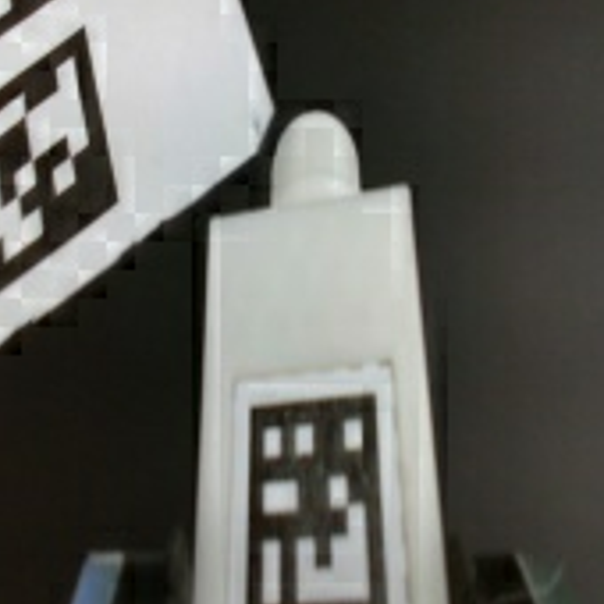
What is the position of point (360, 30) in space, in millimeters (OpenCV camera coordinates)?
(18, -48, 177)

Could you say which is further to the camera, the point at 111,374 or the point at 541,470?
the point at 111,374

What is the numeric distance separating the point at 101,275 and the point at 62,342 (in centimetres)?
1.5

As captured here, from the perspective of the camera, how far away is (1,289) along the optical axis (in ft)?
0.55

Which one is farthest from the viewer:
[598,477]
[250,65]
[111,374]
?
[250,65]

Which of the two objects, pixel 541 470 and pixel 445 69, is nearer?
pixel 541 470

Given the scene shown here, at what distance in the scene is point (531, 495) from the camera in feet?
0.45

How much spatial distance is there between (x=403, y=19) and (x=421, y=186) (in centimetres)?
3.5

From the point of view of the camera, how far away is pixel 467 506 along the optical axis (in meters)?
0.14

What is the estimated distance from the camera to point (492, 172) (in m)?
0.16

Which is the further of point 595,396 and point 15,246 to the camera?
point 15,246

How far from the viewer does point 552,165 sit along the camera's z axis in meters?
0.16

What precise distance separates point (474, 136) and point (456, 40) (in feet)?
0.07

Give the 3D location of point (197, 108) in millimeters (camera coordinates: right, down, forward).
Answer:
(-33, -35, 178)

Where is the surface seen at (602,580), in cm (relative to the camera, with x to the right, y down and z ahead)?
(6.7, 3.5, 12.9)

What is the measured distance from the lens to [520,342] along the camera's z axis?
14.5 centimetres

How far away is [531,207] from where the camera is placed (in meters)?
0.15

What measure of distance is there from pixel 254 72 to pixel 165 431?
0.231 ft

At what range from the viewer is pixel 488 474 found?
0.14 meters

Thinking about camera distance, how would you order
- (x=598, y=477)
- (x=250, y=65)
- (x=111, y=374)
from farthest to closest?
1. (x=250, y=65)
2. (x=111, y=374)
3. (x=598, y=477)

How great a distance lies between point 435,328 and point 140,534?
8.3 centimetres

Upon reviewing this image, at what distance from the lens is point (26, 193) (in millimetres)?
177

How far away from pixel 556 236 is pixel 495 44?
0.129 feet
